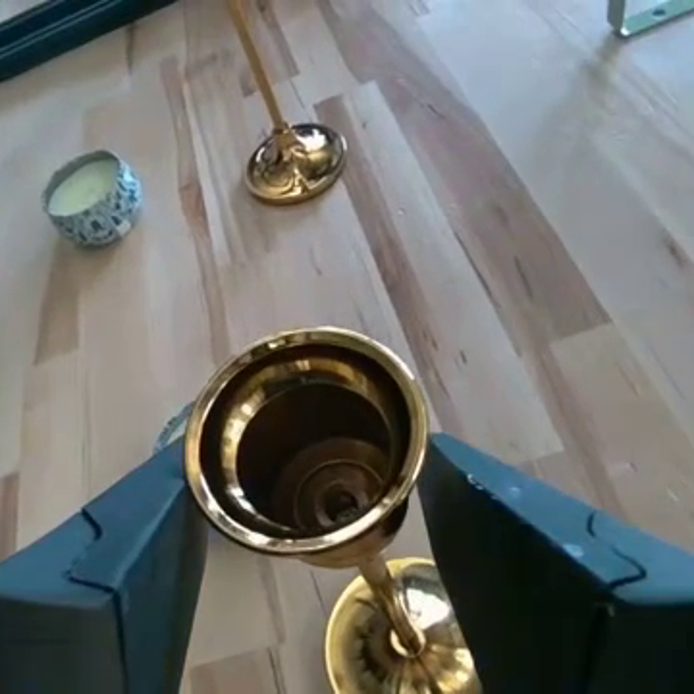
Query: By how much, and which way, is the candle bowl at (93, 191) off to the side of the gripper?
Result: Left 12.4 cm.
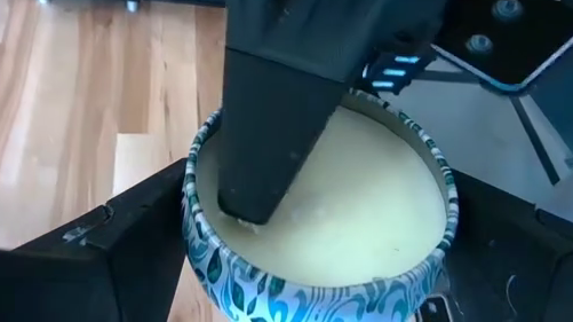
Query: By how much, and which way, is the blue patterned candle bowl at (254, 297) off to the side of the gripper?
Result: Left 1.4 cm.
